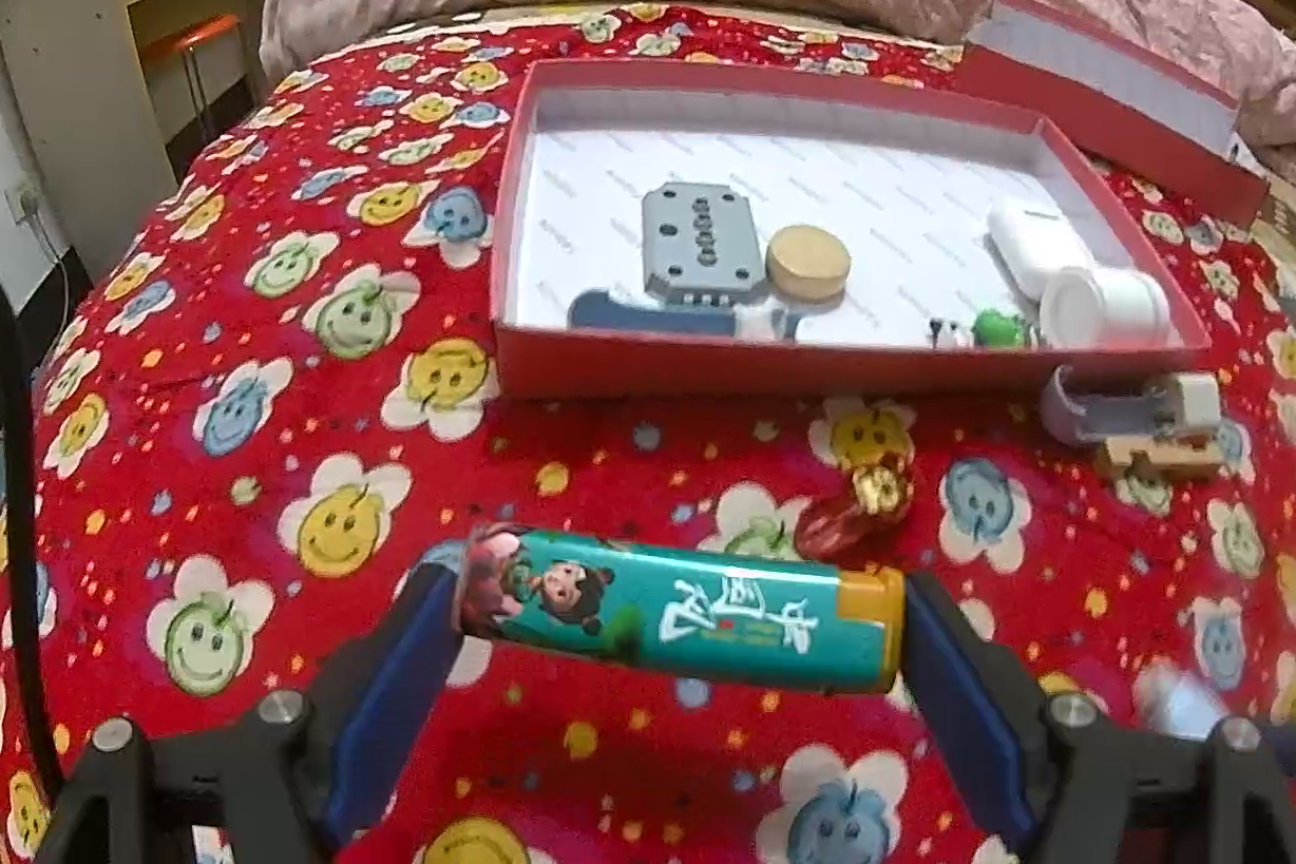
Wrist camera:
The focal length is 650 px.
- What depth would a depth sensor at the camera report for the red bedspread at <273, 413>?
- The camera is 6.9 inches from the red bedspread.
- gripper aperture needed for the teal lighter?
- About 0.8 inches, judging by the image.
- What depth would a depth sensor at the camera report for the red box at <542, 361>?
- The red box at <542, 361> sits about 6.8 inches away.
